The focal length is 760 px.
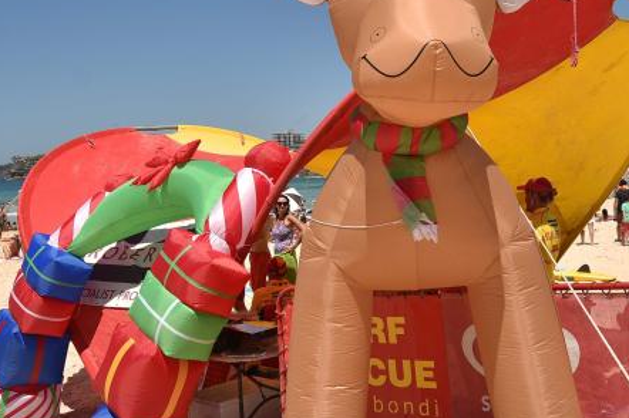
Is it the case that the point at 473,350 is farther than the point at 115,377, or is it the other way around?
the point at 115,377

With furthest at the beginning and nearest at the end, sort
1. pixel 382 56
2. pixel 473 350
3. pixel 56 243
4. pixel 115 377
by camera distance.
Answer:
pixel 56 243 > pixel 115 377 > pixel 473 350 > pixel 382 56

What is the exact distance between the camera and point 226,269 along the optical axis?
482cm

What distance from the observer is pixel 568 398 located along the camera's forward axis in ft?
12.1

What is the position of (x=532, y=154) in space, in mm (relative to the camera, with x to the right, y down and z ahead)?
(1717, -432, 5854)

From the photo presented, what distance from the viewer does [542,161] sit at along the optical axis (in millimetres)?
5832

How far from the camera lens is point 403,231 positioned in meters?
3.73

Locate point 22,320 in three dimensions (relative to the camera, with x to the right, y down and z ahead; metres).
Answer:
(-2.20, 0.84, 5.91)

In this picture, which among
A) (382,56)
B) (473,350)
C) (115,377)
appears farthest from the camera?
(115,377)

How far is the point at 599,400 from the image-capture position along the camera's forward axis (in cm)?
402

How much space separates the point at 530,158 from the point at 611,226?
2077 cm

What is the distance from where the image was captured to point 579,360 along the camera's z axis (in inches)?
160

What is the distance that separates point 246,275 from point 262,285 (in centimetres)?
147

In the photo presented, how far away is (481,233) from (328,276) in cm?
80

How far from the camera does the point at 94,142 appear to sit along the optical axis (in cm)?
722

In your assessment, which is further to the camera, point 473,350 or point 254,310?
point 254,310

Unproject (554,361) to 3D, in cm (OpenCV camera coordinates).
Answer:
(118, 75, 368)

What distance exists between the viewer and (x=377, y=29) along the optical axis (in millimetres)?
3495

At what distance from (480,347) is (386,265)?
2.11 feet

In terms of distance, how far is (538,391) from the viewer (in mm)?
3631

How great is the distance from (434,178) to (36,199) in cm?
451

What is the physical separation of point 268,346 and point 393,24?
2.90m

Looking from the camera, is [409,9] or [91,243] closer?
[409,9]
